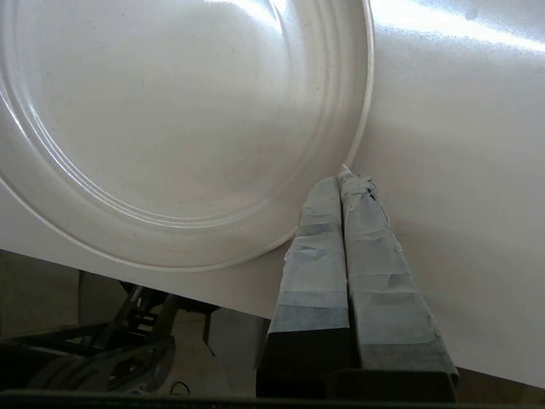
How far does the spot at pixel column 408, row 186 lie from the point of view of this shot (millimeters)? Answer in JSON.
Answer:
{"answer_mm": 188}
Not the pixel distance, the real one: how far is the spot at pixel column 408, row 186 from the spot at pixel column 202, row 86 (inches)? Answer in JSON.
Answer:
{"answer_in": 4.6}
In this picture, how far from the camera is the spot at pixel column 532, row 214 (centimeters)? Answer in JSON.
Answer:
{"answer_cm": 18.0}
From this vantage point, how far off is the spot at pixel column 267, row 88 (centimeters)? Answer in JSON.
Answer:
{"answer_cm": 18.1}
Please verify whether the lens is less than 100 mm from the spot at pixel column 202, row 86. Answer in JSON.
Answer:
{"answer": false}
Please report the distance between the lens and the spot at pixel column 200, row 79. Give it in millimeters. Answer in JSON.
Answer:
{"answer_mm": 186}
